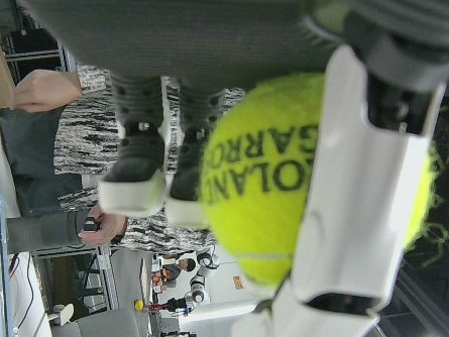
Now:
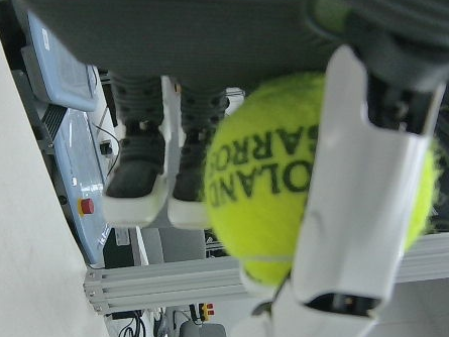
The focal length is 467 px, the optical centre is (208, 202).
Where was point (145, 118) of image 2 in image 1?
moved
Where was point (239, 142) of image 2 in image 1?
moved
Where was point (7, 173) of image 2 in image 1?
out of view
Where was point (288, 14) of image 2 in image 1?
on the gripper
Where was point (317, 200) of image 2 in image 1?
moved
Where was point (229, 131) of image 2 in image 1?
moved
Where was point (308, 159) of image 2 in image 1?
moved
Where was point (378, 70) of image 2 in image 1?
on the gripper
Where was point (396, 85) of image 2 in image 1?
on the gripper
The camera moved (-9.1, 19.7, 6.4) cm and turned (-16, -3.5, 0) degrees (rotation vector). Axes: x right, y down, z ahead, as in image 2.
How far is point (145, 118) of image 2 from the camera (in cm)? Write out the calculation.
Match in image 1: it moved, so can't triangulate
Estimated depth ≈ 15.6 cm
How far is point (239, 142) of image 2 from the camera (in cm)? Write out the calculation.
Match in image 1: it moved, so can't triangulate
Estimated depth ≈ 10.2 cm
